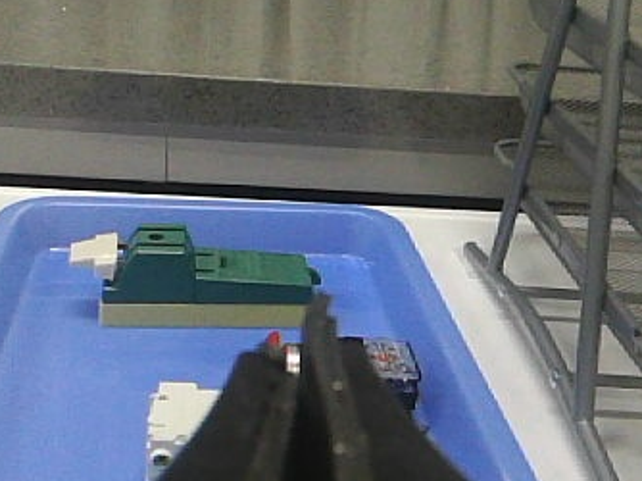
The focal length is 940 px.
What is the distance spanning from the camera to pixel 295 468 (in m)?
0.106

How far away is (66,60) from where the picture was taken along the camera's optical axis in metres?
0.699

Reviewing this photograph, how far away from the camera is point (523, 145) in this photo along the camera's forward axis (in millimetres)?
569

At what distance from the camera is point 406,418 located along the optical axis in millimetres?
98

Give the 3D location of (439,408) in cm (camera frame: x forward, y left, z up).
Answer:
(47.0, -5.8, -8.2)

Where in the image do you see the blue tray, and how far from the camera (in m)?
(29,410), 0.454 m

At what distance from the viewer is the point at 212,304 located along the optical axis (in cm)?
53.5

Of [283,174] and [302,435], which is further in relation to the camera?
[283,174]

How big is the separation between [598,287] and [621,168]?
5.7 cm

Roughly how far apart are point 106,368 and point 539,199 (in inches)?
10.66

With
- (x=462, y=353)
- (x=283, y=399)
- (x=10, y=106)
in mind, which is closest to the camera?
(x=283, y=399)

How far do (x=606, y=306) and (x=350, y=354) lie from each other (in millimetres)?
365

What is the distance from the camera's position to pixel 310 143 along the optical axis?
72.2cm

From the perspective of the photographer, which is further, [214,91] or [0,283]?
[214,91]

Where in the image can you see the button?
(387, 368)

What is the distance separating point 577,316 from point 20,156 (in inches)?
16.56

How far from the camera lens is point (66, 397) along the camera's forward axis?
46.7 centimetres

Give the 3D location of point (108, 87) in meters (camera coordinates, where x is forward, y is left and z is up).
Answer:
(0.688, 0.157, 0.113)

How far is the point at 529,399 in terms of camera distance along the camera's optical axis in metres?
0.511
